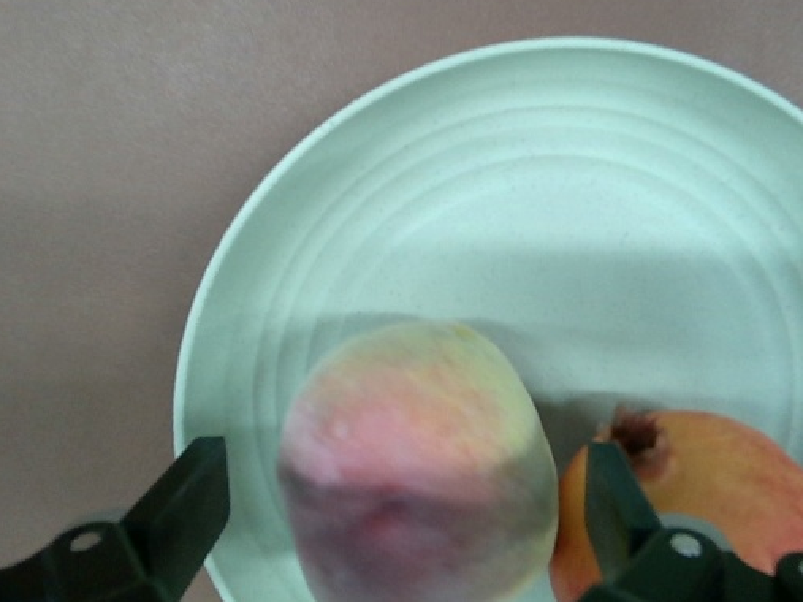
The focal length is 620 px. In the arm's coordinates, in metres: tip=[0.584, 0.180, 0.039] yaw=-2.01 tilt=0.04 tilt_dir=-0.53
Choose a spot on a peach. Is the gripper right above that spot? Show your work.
Peach: at (418, 474)
Going straight down, the gripper lands at: (411, 455)
Error right in the image ≈ 0.003 m
Error up in the image ≈ 0.008 m (as if seen from straight overhead; perspective puts the point's pixel below the landing spot)
Image right, in the arm's axes = (cos(yaw), sin(yaw)) = (cos(-2.01), sin(-2.01)) = (-0.425, -0.905)
Image up, in the arm's axes = (-sin(yaw), cos(yaw)) = (0.905, -0.425)
Move = error right * image right + error up * image up = 0.003 * (-0.425, -0.905) + 0.008 * (0.905, -0.425) = (0.006, -0.006) m
Target = tip + move = (0.584, 0.180) + (0.006, -0.006) = (0.590, 0.174) m
Length of the move = sqrt(0.006^2 + (-0.006)^2) = 0.008 m
Lined up (within 0.02 m)? 0.008 < 0.02, so yes
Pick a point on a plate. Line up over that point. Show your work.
Plate: at (640, 220)
Going straight down, the gripper lands at: (411, 455)
Error right in the image ≈ 0.072 m
Error up in the image ≈ 0.060 m
Image right, in the arm's axes = (cos(yaw), sin(yaw)) = (cos(-2.01), sin(-2.01)) = (-0.425, -0.905)
Image up, in the arm's axes = (-sin(yaw), cos(yaw)) = (0.905, -0.425)
Move = error right * image right + error up * image up = 0.072 * (-0.425, -0.905) + 0.060 * (0.905, -0.425) = (0.024, -0.091) m
Target = tip + move = (0.584, 0.180) + (0.024, -0.091) = (0.608, 0.089) m
Length of the move = sqrt(0.024^2 + (-0.091)^2) = 0.094 m
Already lined up (within 0.02 m)? 0.094 >= 0.02, so no
